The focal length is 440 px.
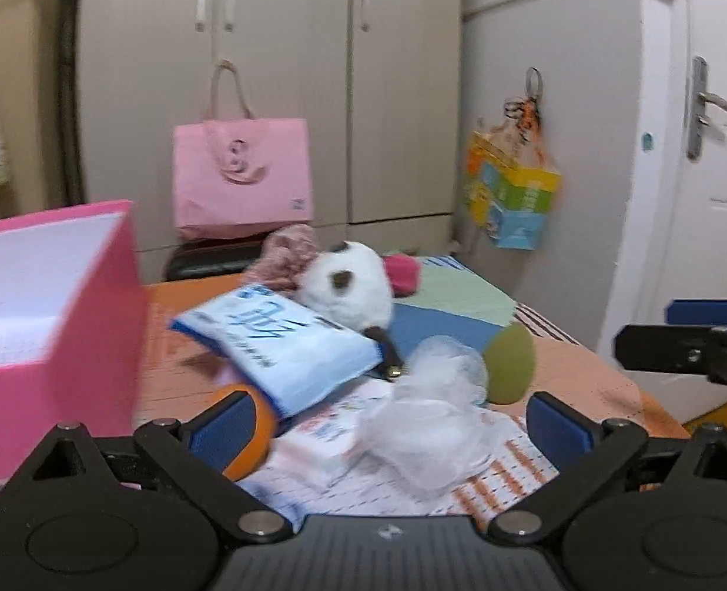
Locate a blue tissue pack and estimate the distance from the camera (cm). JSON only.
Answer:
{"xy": [288, 353], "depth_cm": 24.2}

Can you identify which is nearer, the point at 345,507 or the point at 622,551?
the point at 622,551

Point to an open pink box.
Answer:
[23,353]

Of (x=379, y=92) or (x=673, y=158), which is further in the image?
(x=379, y=92)

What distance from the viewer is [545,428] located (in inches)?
4.60

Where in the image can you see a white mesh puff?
(435, 430)

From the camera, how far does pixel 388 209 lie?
1248mm

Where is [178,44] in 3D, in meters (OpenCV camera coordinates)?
(-0.449, -0.593, 0.854)

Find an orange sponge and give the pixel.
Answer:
(247, 447)

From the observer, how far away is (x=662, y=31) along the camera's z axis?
565mm

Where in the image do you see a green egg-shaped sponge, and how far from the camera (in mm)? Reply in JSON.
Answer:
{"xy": [508, 363], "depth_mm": 273}

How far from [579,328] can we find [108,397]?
91.2cm

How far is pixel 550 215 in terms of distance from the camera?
0.917 m

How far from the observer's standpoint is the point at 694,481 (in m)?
0.058

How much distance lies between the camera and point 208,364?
32.1 centimetres

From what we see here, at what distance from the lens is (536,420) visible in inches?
4.86

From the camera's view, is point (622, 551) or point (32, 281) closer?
point (622, 551)

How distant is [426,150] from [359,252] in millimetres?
973

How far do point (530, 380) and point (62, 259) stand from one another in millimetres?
420

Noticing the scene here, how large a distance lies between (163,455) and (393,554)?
0.167 ft

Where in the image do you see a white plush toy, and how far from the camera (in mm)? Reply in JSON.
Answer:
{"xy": [349, 289], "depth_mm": 320}

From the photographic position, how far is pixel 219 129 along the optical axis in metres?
0.925

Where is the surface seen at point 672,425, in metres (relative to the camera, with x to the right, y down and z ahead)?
(0.220, 0.094, 0.247)
